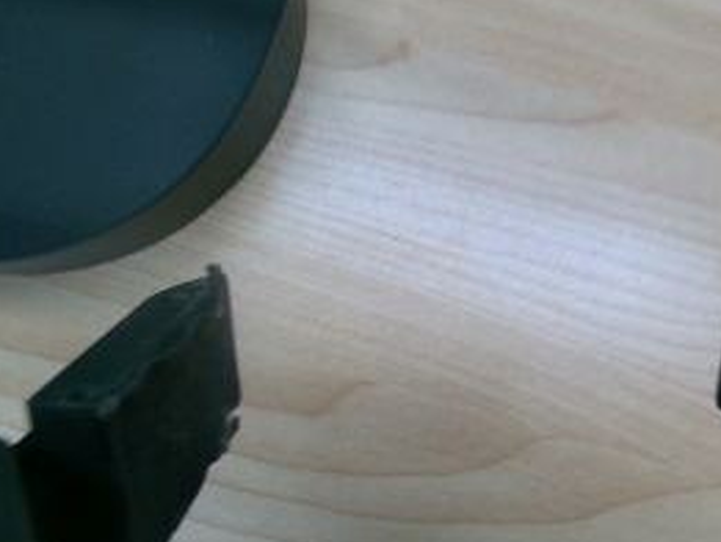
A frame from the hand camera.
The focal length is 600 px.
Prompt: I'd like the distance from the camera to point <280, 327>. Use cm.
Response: Looks like 16.7 cm.

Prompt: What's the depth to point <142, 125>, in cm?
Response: Looks like 17.2 cm.

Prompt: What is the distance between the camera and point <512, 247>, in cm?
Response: Close to 16.8 cm.

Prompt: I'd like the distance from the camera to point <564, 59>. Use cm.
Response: Roughly 17.3 cm from the viewpoint.

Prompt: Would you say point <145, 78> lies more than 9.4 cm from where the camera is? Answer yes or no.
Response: Yes

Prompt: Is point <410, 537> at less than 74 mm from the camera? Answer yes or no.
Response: No

